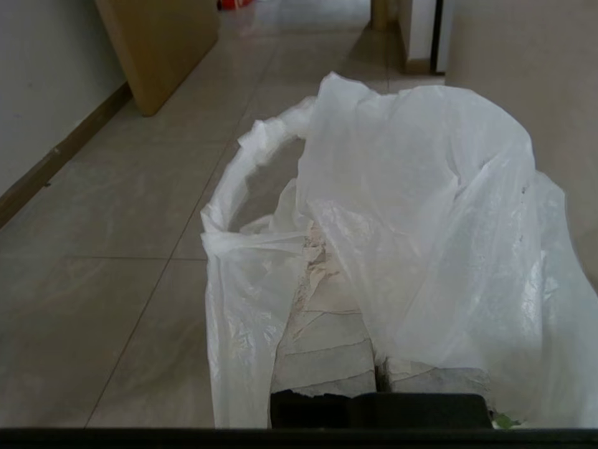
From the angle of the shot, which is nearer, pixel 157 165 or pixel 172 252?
pixel 172 252

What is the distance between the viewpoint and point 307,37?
2.359m

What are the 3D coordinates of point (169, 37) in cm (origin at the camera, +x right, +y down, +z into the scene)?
(-59.2, -85.7, 189.0)

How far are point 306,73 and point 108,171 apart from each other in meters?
1.015

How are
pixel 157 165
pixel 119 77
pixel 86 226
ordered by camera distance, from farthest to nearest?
pixel 119 77 → pixel 157 165 → pixel 86 226

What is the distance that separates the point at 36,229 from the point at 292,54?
1.497 m

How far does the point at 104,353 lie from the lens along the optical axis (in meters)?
0.901

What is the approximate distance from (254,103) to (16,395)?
1.313 meters

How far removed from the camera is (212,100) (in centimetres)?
183.4

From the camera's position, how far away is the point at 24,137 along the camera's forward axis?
54.42 inches

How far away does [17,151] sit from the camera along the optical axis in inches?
53.38

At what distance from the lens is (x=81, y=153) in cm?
158.4

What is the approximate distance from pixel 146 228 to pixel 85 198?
0.307 meters

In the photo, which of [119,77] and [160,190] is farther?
[119,77]

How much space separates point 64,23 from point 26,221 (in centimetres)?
78.0

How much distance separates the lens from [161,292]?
1.017 metres

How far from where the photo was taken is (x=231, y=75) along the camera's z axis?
6.674 feet

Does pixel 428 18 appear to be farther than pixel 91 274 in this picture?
Yes

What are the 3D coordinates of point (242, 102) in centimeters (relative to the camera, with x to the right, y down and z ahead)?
(-24.4, -53.1, 178.2)

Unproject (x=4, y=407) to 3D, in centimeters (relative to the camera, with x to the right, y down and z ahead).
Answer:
(-58.9, 36.6, 83.5)

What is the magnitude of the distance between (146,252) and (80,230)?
0.258m

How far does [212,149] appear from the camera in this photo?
1.510 metres

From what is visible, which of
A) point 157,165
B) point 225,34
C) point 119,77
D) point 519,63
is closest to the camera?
point 519,63
